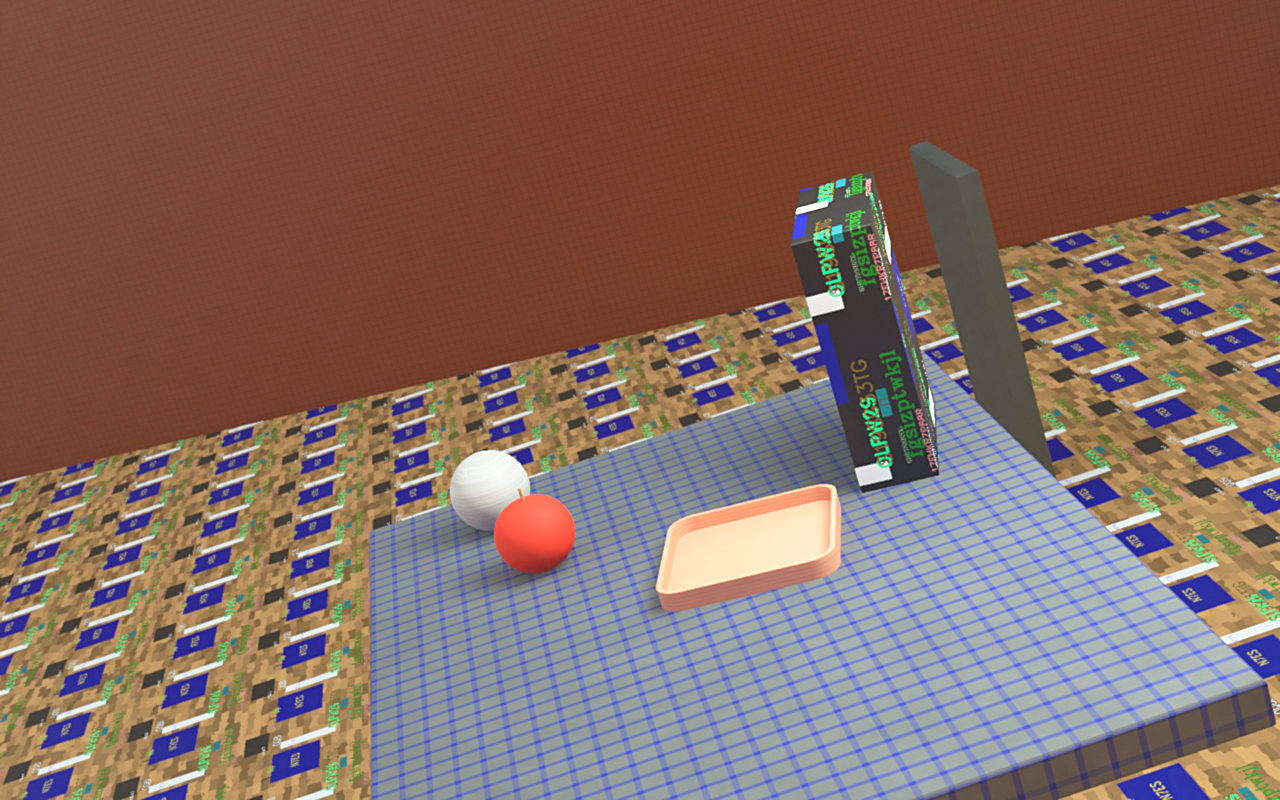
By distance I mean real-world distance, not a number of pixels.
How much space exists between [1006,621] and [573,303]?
3266 mm

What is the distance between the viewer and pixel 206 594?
12.275 ft

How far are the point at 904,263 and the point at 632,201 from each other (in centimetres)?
59.8

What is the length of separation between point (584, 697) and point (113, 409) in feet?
12.033

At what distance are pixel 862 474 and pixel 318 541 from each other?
2432mm

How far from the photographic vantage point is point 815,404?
5.773ft

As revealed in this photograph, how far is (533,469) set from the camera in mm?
3851

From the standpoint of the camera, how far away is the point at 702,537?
5.072 ft

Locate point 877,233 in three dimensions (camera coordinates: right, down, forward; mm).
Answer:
(176, -123, 1510)

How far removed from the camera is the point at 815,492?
5.062ft

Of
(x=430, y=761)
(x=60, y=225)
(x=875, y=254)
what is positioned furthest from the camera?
(x=60, y=225)

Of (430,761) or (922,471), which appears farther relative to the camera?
(922,471)

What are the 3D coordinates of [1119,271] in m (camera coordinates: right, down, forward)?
(0.921, -0.247, 3.914)

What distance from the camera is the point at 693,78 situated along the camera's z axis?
426.8 cm

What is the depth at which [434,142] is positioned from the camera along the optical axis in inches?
174.21

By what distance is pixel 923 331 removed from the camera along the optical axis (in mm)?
3927
